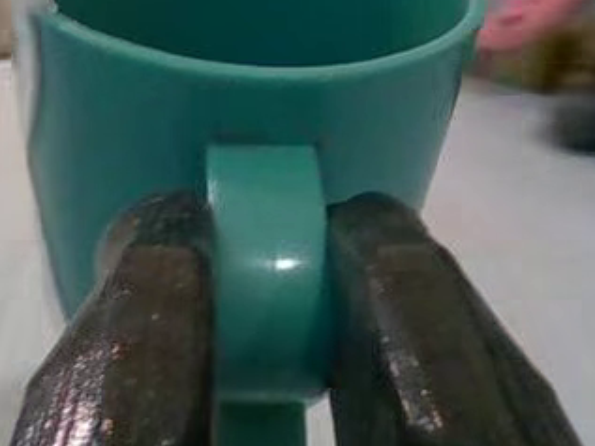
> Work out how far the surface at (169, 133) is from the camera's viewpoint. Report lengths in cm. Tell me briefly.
About 10.2cm.
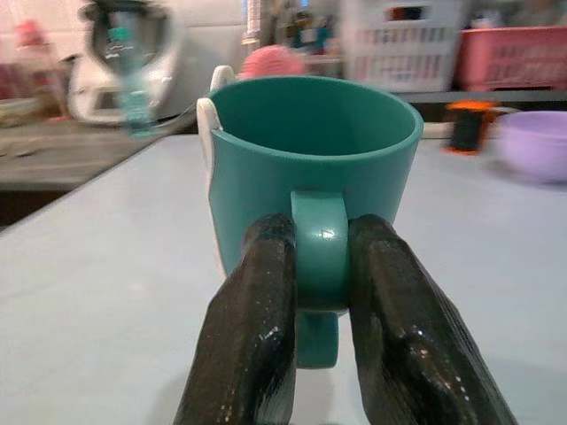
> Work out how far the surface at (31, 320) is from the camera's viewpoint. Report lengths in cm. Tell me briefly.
About 26.1cm.
